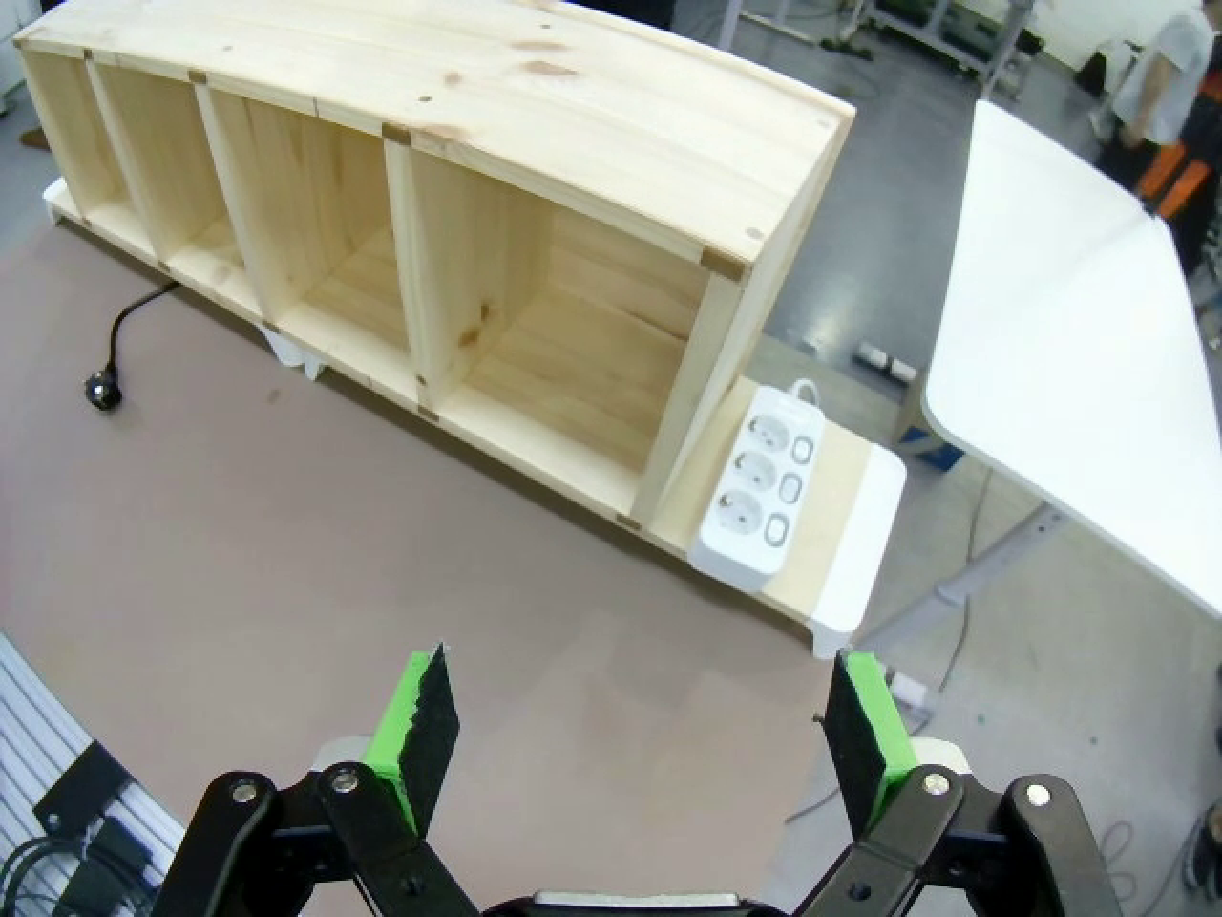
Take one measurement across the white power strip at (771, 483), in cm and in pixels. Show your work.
True span ~ 6.9 cm
Opposite edges: (726, 465), (804, 497)
Span in pixels = sqrt((804 - 726)**2 + (497 - 465)**2) = 84 px
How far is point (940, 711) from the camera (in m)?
1.52
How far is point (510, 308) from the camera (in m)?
0.59
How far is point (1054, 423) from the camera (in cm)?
79.7
